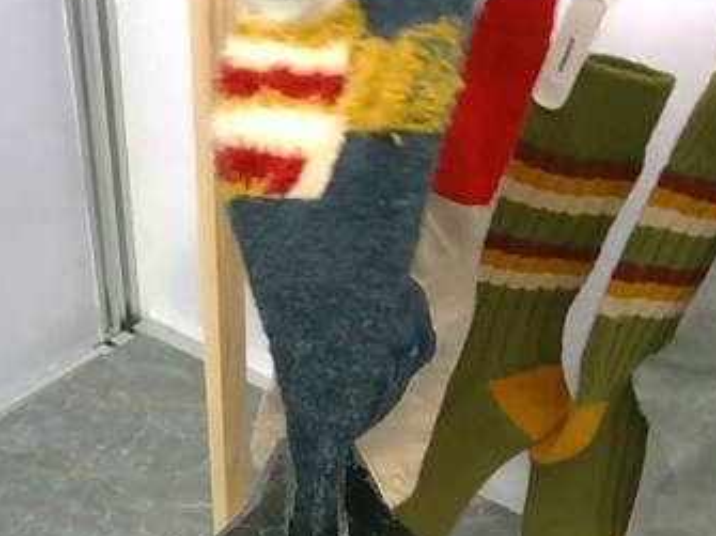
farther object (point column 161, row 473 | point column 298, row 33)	Point column 161, row 473
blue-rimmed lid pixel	No blue-rimmed lid in view
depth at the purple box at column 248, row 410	Purple box not found
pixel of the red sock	column 492, row 90
